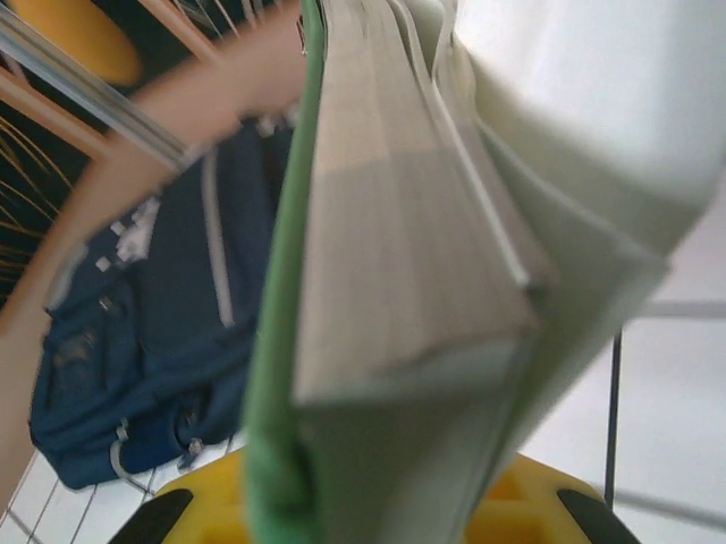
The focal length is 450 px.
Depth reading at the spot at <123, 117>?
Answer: Around 76.4 cm
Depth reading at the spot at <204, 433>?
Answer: Around 38.9 cm
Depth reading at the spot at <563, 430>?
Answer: Around 24.7 cm
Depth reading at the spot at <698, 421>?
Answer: Around 21.4 cm
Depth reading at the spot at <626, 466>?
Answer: Around 22.2 cm
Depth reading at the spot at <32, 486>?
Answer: Around 58.0 cm
